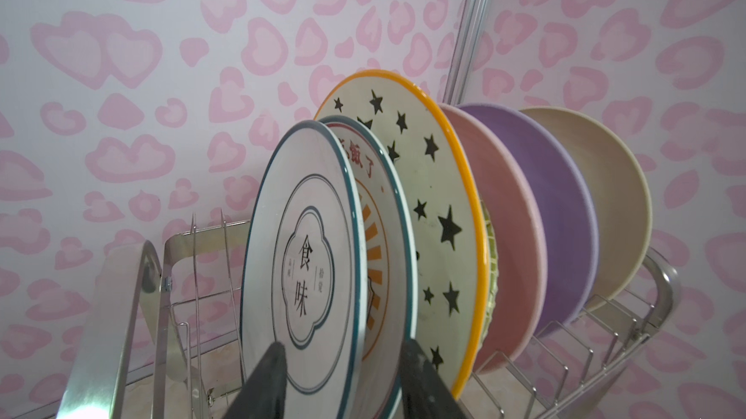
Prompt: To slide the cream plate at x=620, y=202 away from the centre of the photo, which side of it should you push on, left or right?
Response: left

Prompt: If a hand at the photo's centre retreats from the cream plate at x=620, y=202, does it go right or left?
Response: left

